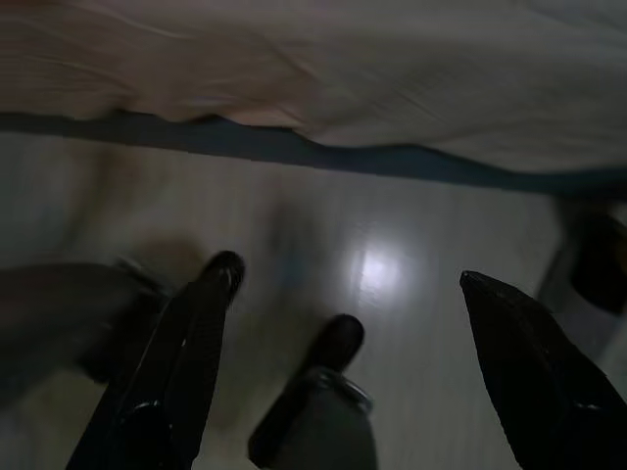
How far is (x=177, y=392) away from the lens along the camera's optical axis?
71 mm

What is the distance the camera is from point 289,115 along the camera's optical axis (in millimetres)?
382

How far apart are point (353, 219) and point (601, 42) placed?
16.11 inches

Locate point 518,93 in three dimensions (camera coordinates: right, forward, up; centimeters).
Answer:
(16.0, 30.9, 10.7)

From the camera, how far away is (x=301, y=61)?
0.291 metres

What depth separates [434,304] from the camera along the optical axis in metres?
0.626

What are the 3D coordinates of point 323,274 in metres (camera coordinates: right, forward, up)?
(0.015, 0.630, -0.071)

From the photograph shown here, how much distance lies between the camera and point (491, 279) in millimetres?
102

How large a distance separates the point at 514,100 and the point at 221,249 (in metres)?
0.464

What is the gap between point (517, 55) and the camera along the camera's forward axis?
0.887ft

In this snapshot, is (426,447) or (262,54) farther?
(426,447)

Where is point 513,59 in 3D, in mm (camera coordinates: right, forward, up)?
(138, 273, 118)

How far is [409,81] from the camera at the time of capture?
0.306 metres

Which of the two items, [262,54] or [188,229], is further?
[188,229]

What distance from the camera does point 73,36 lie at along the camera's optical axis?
0.943 ft

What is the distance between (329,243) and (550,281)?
0.347 meters

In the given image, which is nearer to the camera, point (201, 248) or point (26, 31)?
point (26, 31)

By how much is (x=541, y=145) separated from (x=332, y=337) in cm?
37.2

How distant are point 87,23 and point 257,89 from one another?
12.8 cm

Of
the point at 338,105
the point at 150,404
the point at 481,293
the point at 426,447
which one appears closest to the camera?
the point at 150,404

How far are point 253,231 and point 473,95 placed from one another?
40.6cm

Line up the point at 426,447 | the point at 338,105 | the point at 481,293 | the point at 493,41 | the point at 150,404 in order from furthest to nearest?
the point at 426,447 > the point at 338,105 > the point at 493,41 > the point at 481,293 > the point at 150,404

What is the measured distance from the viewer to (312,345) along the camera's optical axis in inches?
24.44
